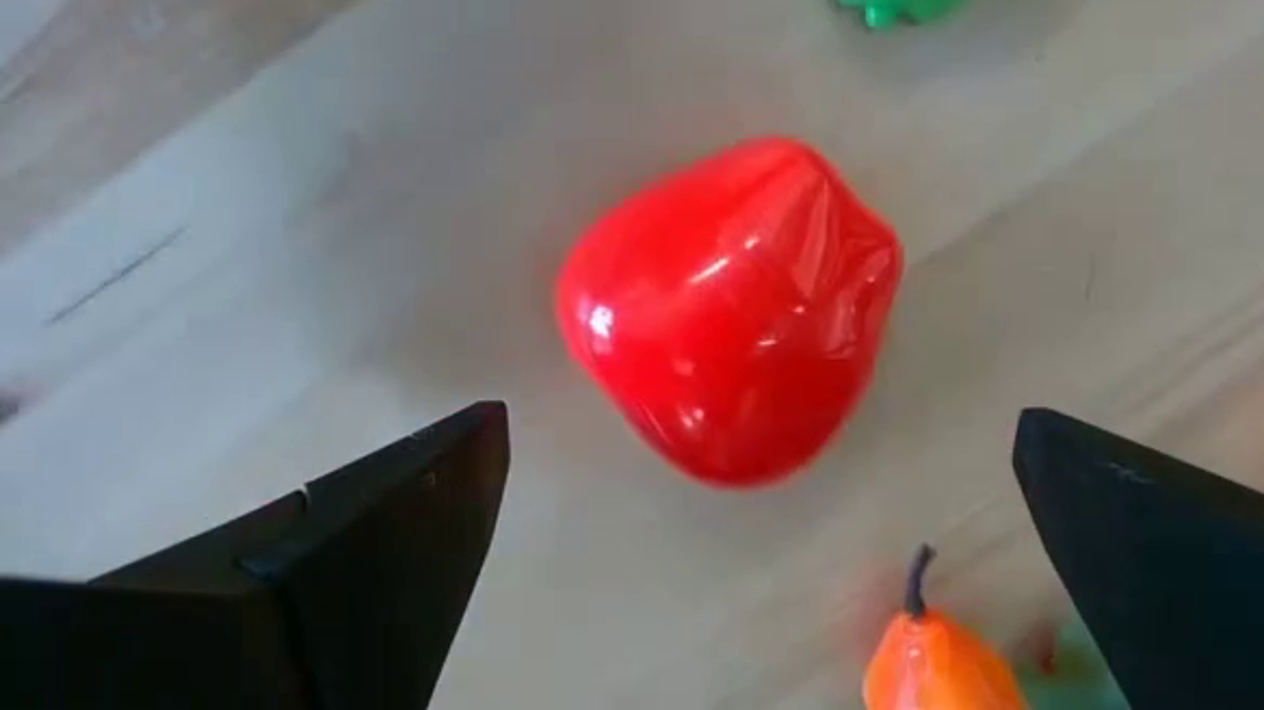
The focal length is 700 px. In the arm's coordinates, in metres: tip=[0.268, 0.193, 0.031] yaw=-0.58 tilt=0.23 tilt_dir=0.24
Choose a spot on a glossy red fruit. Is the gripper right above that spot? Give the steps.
Glossy red fruit: at (728, 284)
Spot straight below the gripper: (761, 448)
Offset right in the picture ≈ -0.005 m
Offset up in the picture ≈ 0.026 m
Picture right, in the arm's axes = (cos(yaw), sin(yaw)) = (cos(-0.58), sin(-0.58)) = (0.836, -0.548)
Picture up, in the arm's axes = (-sin(yaw), cos(yaw)) = (0.548, 0.836)
Move = offset right × picture right + offset up × picture up = -0.005 × (0.836, -0.548) + 0.026 × (0.548, 0.836) = (0.010, 0.024) m
Goal = tip + move = (0.268, 0.193) + (0.010, 0.024) = (0.278, 0.217) m
Distance to move = √(0.010² + 0.024²) = 0.026 m
Lined up (within 0.02 m)? 0.026 ≥ 0.02, so no
